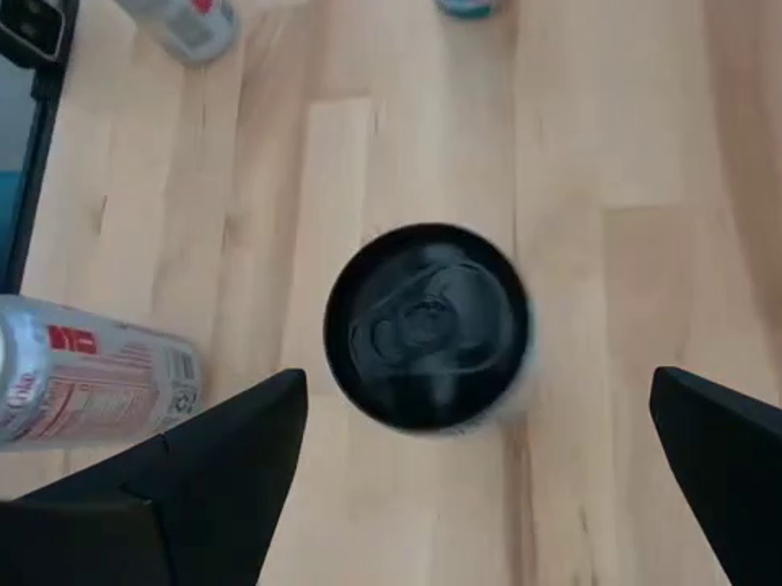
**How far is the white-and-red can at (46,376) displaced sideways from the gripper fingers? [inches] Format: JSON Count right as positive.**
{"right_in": -6.4}

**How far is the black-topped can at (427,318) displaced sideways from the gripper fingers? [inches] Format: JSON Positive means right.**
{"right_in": -0.5}

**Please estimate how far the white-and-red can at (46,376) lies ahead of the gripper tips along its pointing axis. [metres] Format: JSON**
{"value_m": 0.084}

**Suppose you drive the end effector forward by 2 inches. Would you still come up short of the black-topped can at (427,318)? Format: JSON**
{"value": false}

